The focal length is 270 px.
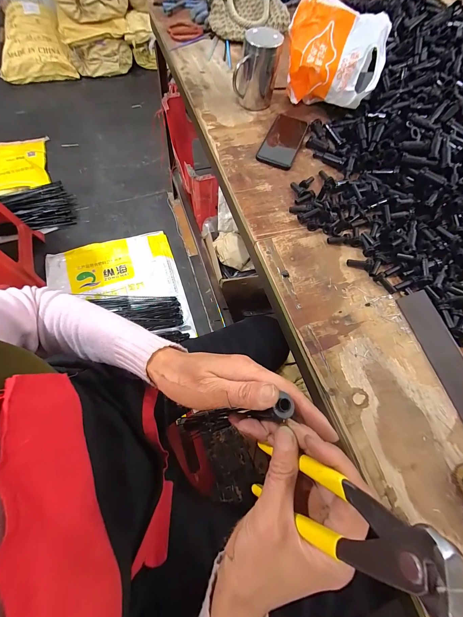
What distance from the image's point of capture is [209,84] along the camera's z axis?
606 millimetres

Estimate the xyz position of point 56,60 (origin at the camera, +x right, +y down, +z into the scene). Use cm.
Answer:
(-109.2, -155.1, 150.5)

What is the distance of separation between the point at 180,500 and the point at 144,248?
1.054m

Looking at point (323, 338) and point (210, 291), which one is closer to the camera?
point (323, 338)

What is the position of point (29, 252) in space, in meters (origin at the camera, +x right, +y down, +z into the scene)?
(-0.885, -0.247, 1.100)

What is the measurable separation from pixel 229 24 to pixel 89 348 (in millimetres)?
881

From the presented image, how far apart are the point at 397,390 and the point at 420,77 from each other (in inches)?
26.87

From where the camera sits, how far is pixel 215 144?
53.0 centimetres

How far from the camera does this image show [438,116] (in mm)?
542

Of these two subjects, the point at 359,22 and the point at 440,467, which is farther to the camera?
the point at 359,22

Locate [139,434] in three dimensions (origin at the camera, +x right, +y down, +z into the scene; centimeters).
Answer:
(-14.0, 18.7, 40.4)

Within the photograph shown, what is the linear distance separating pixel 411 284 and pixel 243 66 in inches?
21.04

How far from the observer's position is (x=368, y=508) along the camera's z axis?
0.157 m

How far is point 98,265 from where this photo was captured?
1.182 meters

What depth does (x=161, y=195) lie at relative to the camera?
4.443 feet

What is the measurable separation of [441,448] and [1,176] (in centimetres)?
195.8

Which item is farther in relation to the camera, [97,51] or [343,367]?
[97,51]

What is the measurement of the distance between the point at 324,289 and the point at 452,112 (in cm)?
49.1

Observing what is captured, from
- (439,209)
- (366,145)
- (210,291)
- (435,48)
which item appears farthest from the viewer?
(210,291)

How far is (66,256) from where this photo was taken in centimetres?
115.9

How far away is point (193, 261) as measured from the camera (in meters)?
1.278

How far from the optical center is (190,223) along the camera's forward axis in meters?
1.254

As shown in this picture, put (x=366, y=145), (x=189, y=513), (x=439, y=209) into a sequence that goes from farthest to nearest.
1. (x=366, y=145)
2. (x=439, y=209)
3. (x=189, y=513)
